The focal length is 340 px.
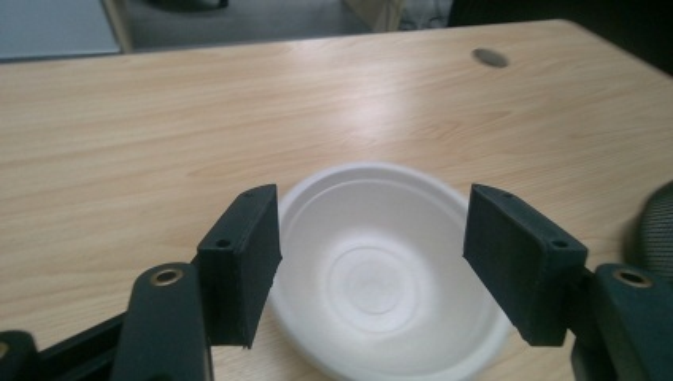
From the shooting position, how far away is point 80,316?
7.24 inches

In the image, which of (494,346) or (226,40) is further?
(226,40)

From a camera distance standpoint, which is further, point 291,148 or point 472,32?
point 472,32

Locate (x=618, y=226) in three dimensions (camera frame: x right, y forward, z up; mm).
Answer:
(235, 283, -30)

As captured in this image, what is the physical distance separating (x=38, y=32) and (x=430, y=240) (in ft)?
4.904

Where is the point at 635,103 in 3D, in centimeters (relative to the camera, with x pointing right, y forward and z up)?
(37.7, 42.8, 10.8)

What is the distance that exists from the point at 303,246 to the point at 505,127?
10.40 inches

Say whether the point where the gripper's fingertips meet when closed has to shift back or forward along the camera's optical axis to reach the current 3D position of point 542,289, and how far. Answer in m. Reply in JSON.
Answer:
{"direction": "back", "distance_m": 0.043}

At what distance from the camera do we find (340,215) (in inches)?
8.87

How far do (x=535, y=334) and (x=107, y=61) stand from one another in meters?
0.407

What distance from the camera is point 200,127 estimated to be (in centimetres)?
29.2

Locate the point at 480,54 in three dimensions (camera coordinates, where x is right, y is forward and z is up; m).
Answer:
(0.193, 0.456, 0.180)

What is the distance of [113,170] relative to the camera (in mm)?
249

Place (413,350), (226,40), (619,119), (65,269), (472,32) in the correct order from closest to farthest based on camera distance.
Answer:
(413,350), (65,269), (619,119), (472,32), (226,40)

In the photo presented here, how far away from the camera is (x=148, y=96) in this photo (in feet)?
1.014

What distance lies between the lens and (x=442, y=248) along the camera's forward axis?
0.702 ft

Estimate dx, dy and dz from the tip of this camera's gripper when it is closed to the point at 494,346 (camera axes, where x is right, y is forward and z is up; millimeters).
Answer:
(59, 38, -63)

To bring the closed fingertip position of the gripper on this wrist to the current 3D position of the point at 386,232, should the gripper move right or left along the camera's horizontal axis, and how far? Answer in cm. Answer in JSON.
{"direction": "right", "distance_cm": 2.4}

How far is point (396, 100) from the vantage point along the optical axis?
0.358 meters

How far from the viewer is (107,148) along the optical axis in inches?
10.35

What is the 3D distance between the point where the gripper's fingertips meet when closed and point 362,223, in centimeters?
12.1

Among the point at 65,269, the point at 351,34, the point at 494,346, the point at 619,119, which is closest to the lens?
the point at 494,346

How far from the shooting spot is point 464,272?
19.8 centimetres

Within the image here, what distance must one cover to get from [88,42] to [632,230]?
5.103 ft

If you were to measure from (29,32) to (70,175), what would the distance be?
4.282 ft

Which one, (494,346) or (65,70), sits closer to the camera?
(494,346)

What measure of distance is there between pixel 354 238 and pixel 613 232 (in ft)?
0.718
